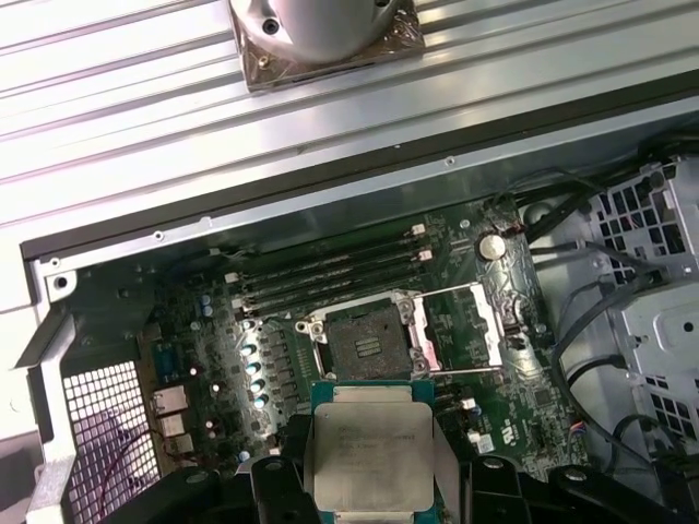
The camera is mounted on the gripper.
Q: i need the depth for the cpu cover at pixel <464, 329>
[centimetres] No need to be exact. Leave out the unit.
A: 34
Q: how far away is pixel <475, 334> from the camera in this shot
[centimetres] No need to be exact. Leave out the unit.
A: 34
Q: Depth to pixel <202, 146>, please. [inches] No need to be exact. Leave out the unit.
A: 15
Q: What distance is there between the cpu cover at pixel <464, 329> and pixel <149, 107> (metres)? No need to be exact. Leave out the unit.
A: 0.33
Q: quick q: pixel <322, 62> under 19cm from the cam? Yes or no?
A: No.
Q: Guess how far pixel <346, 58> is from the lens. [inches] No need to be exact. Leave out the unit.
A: 15
